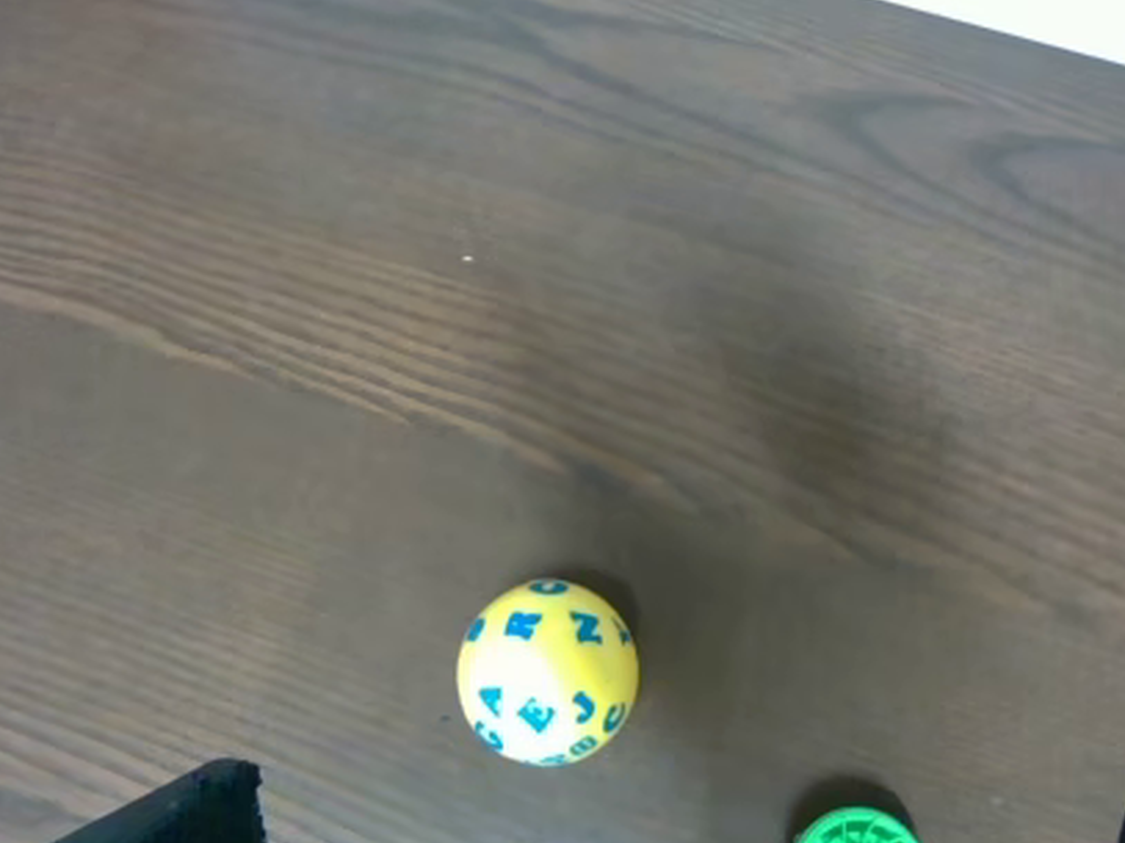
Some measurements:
width (the yellow ball) = 6.4 cm.
lens-to-yellow ball distance = 30.5 cm.
